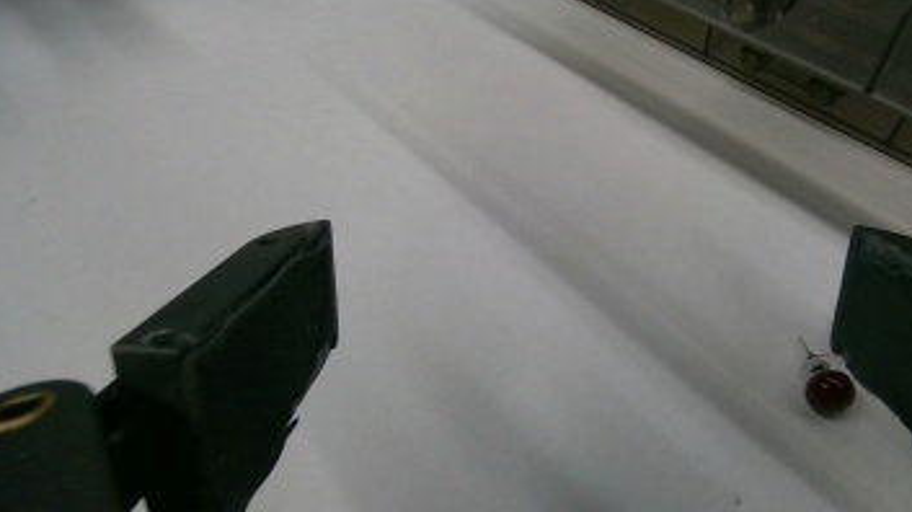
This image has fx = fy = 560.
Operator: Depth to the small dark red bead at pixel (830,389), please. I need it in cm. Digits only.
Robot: 13.5
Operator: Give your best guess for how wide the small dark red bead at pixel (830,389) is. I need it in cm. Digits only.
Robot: 1.1
